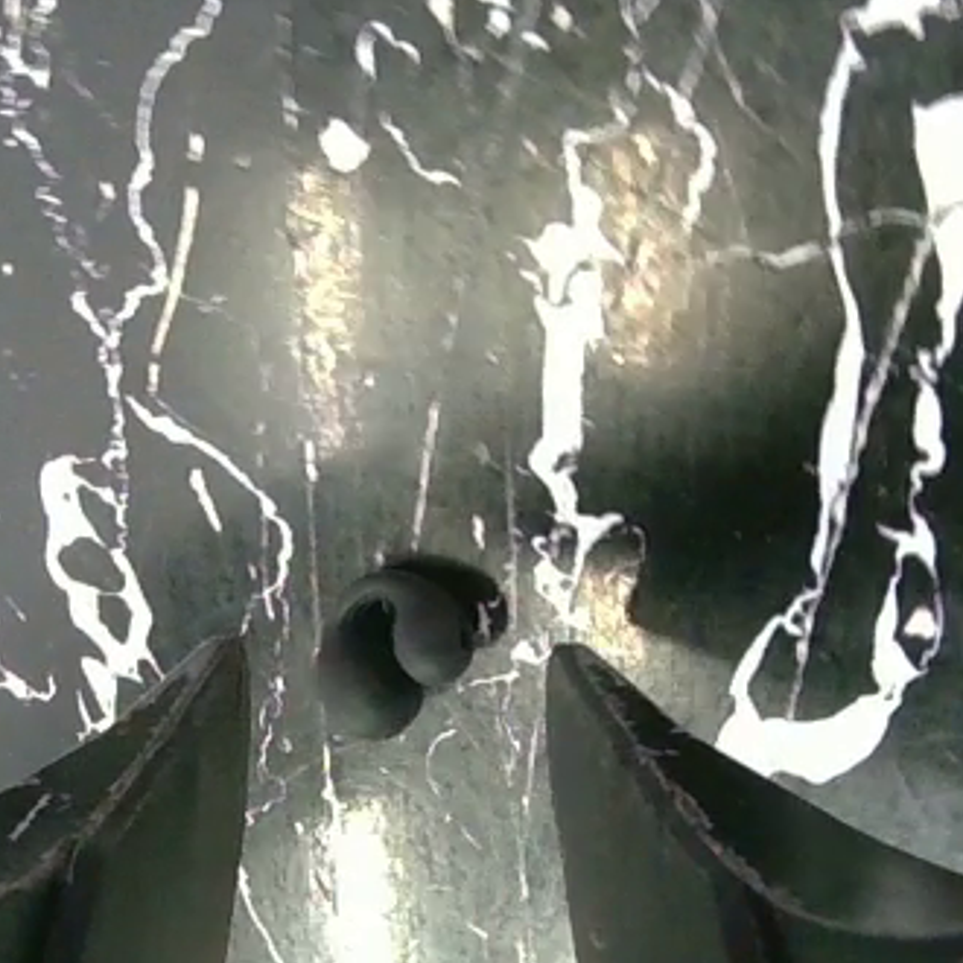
- What's the fingertip-to-target distance if the target is the small dark earbud (centimetres)? Number only.
= 1.8
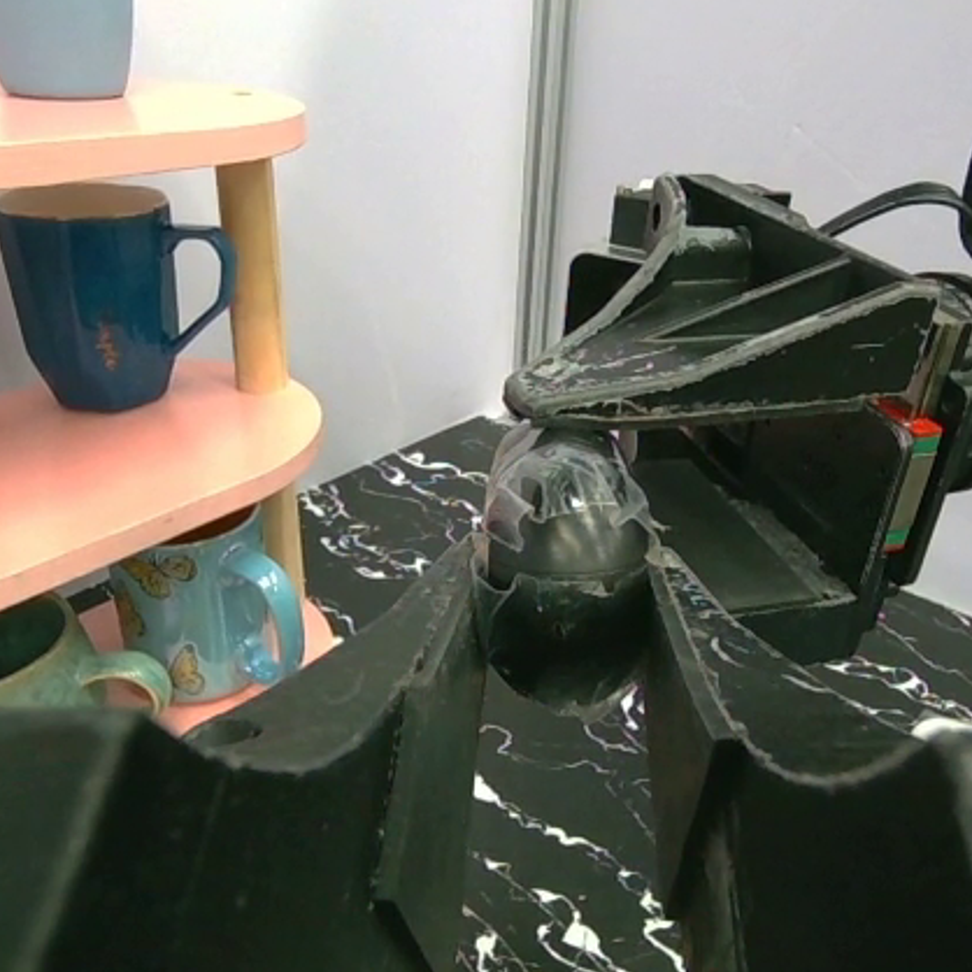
- What's the fingertip-to-target distance if the target is the case (centimetres)? Number only.
= 3.0
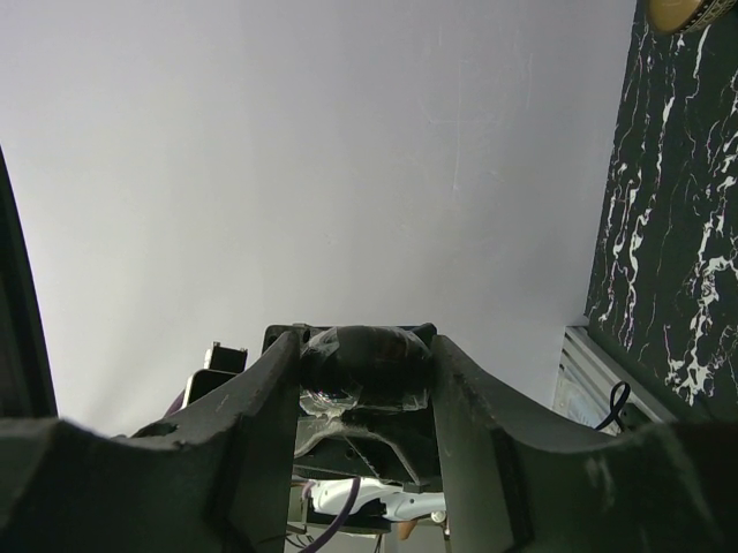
- What's the fingertip-to-target distance if the target is the case (centimetres)? Number only.
= 2.1
